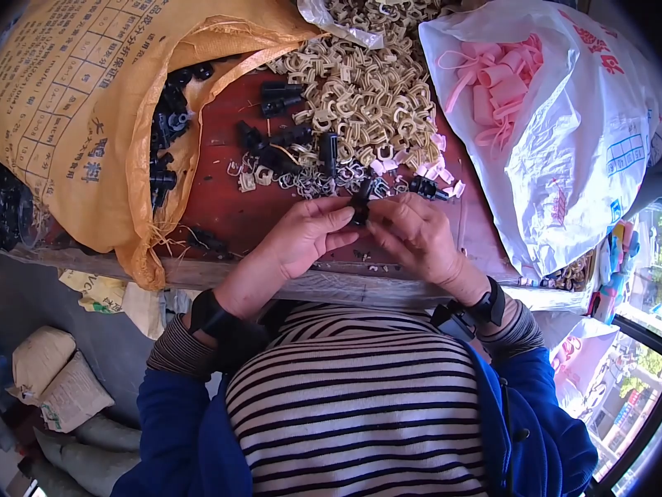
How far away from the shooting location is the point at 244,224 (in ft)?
1.054

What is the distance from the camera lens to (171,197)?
0.301 metres

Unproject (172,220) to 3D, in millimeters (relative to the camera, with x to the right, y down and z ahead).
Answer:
(-215, -41, 299)

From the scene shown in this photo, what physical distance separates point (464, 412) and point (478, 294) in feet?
0.489

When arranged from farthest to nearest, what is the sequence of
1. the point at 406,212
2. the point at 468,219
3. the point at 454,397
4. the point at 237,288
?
the point at 468,219 → the point at 237,288 → the point at 406,212 → the point at 454,397

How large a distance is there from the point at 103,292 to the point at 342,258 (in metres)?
1.152

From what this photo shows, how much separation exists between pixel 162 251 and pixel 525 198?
54.0cm

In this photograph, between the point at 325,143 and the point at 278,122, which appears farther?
the point at 278,122

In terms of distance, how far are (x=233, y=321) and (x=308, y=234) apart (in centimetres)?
11.7

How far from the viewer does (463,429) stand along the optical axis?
129 mm

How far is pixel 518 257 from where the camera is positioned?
35.2 centimetres

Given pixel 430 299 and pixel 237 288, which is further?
pixel 430 299

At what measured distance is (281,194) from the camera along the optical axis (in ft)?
1.046

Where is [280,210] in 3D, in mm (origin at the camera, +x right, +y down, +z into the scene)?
(-64, -50, 322)

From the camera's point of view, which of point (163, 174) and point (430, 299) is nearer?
point (163, 174)

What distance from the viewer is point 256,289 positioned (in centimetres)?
25.6

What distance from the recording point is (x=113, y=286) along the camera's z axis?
32.14 inches

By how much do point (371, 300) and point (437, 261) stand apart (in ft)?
0.394

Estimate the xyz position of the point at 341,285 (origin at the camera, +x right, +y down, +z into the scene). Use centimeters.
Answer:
(1.3, 4.7, 32.3)

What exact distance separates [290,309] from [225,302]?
0.118 meters

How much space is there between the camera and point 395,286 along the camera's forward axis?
0.327m

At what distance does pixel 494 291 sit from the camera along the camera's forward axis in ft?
0.832

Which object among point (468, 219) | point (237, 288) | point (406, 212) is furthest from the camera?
point (468, 219)
